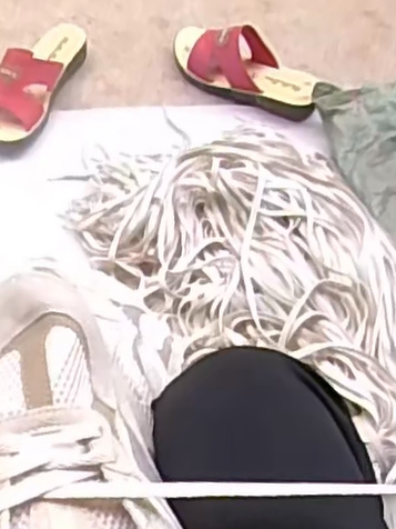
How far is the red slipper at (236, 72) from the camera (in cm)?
106.4
